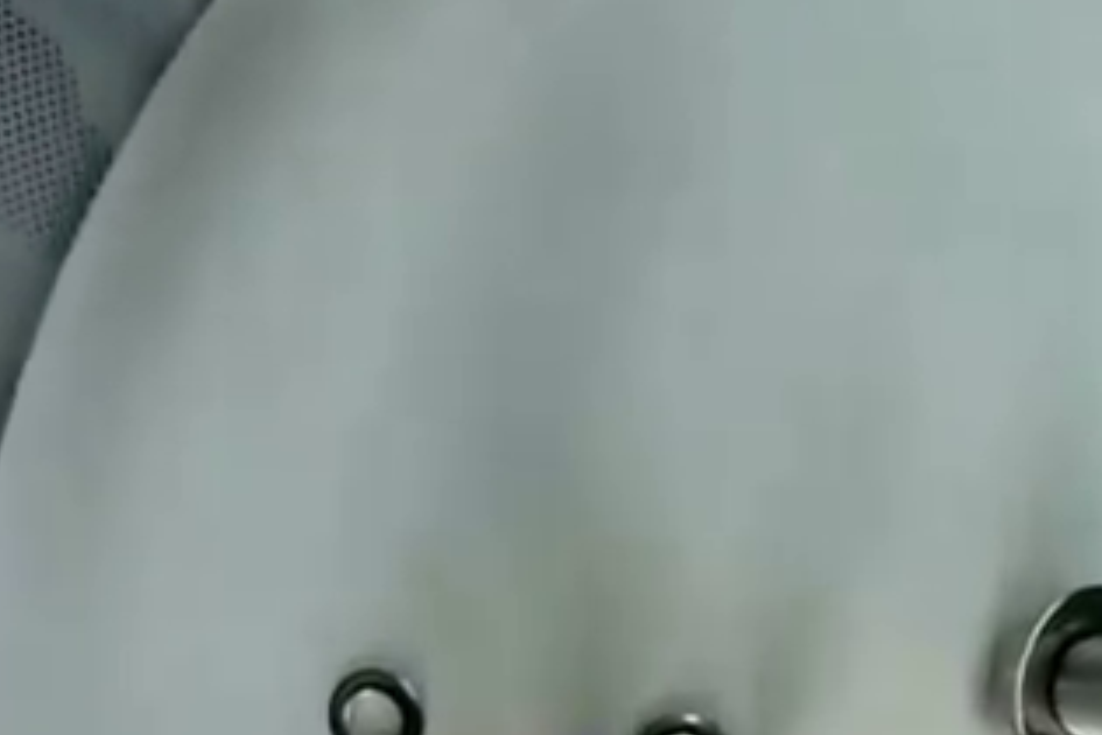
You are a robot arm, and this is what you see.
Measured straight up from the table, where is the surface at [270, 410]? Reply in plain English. Relative to the table, the height of the surface at [270, 410] is 0 millimeters.
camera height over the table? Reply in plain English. The lens's height over the table is 132 millimeters.
